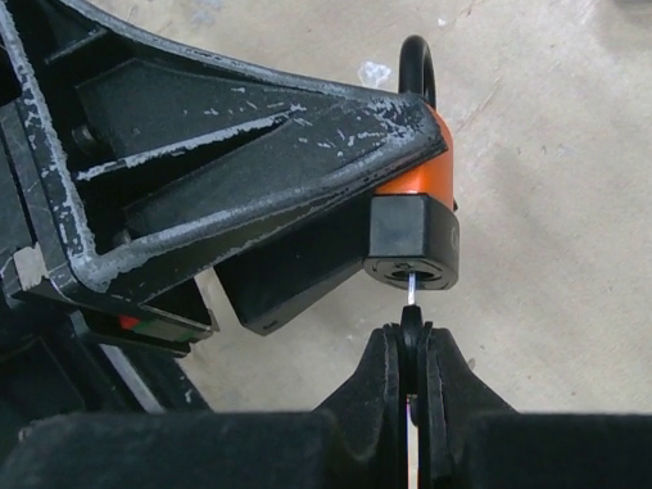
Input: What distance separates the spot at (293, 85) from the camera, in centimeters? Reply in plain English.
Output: The spot at (293, 85) sits 13.8 cm from the camera.
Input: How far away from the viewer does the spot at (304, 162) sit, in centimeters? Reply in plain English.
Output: Seen from the camera, the spot at (304, 162) lies at a depth of 13.3 cm.
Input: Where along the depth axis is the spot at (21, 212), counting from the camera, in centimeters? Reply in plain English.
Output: The camera sees the spot at (21, 212) at a depth of 13.0 cm.
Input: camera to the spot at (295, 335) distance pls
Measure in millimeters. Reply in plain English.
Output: The camera sees the spot at (295, 335) at a depth of 284 mm.
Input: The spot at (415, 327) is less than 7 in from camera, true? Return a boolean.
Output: true
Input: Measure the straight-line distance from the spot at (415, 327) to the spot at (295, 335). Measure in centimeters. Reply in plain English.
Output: The straight-line distance between the spot at (415, 327) and the spot at (295, 335) is 16.0 cm.
